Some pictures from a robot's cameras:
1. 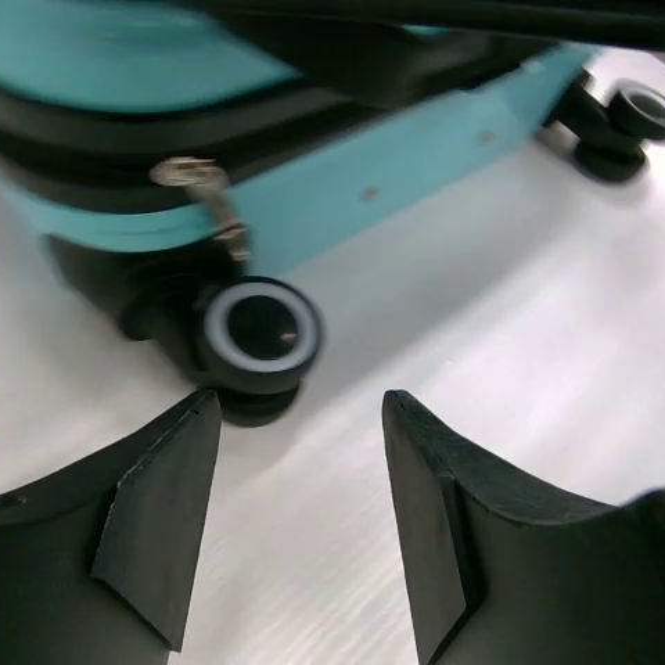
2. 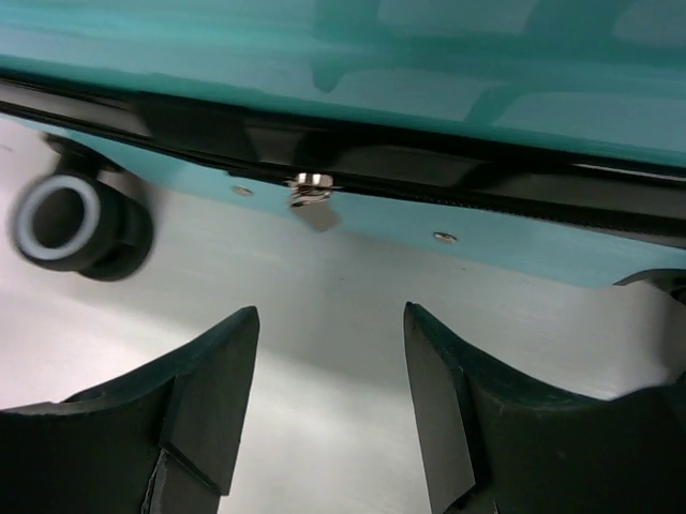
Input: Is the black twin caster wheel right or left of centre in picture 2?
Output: left
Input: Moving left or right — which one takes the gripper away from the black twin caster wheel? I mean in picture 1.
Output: left
